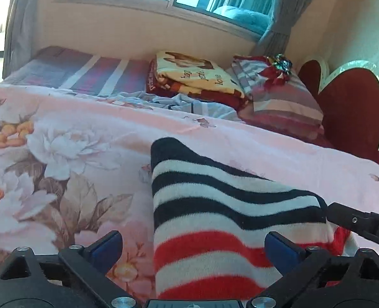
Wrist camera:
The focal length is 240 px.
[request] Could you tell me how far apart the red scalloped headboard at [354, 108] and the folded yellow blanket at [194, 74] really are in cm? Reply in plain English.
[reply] It comes to 98.3 cm.
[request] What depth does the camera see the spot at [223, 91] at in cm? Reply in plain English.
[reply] 118.8 cm from the camera.
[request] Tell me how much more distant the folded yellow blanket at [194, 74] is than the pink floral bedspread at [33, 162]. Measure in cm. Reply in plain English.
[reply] I'd say 102.0 cm.
